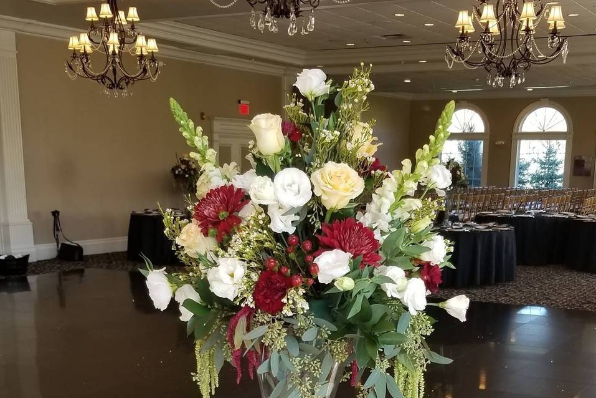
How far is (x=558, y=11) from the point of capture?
228 inches

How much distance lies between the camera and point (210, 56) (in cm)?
1213

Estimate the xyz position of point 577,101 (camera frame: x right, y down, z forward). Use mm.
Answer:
(9029, -3127, 18614)

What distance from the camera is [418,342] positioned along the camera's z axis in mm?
1276

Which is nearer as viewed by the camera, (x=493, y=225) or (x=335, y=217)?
(x=335, y=217)

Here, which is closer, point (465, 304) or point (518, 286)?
point (465, 304)

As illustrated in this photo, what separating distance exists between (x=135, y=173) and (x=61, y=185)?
5.02 feet

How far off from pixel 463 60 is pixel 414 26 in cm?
316

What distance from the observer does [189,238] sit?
128 centimetres

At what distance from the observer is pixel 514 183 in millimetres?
19770

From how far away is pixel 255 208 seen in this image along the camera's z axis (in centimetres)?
121

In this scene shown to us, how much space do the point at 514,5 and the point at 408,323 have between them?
512 cm

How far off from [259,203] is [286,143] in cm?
17

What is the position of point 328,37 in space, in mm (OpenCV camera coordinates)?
(589, -3120, 11125)

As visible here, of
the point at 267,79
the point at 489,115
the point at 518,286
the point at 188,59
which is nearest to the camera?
the point at 518,286

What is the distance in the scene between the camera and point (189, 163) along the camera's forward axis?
31.5ft

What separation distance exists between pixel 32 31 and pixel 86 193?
2.77 metres

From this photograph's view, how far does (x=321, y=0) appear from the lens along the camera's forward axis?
25.1 ft

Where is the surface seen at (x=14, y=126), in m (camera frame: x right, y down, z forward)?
(-4.38, -1.12, 8.91)

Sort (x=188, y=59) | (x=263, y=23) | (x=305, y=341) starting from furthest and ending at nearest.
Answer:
(x=188, y=59)
(x=263, y=23)
(x=305, y=341)

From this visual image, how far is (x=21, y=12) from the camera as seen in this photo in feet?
27.1

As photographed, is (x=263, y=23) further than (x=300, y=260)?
Yes

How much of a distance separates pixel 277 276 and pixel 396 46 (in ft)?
38.4
